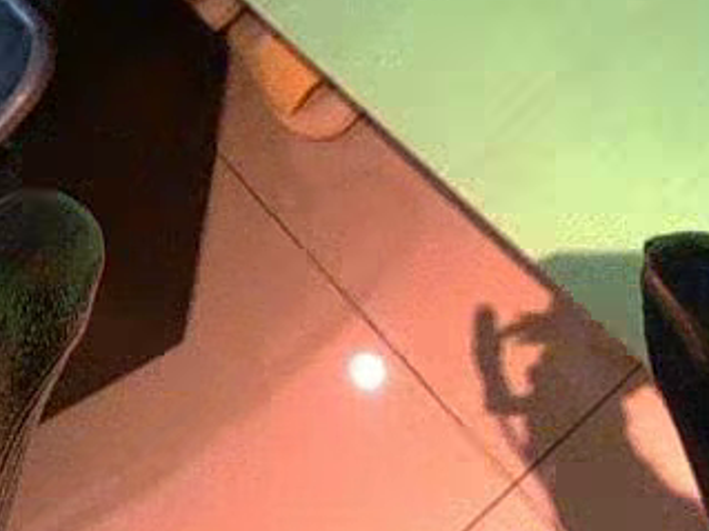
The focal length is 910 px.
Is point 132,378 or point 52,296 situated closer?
point 52,296

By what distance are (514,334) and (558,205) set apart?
557mm

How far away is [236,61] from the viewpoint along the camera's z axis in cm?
103.0

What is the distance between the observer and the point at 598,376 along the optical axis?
81.6 centimetres

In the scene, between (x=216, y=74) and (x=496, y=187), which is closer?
(x=496, y=187)

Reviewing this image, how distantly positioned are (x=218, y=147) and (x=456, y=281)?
32.2 centimetres

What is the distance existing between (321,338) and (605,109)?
62.1 cm

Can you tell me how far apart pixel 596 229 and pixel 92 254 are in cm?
22.3

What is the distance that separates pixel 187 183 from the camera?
939mm

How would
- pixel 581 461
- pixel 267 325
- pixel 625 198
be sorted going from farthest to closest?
pixel 267 325, pixel 581 461, pixel 625 198

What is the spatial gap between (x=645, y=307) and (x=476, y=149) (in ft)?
0.72

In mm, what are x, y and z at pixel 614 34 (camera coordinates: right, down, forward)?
(92, -81, 315)

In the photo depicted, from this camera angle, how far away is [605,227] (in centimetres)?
29.6

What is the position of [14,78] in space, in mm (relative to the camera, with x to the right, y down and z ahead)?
(-288, -156, 727)

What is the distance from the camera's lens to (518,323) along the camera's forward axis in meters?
0.85

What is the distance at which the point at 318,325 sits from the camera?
2.980ft

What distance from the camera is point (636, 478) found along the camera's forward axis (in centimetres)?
78.8

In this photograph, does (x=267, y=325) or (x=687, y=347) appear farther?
(x=267, y=325)

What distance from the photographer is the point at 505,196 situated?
1.016 ft

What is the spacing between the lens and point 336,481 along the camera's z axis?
0.86 m

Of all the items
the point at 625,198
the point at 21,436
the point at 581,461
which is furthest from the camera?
the point at 581,461

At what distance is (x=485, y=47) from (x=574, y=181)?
6.4cm

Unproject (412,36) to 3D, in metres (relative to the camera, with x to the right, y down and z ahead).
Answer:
(0.023, -0.088, 0.342)
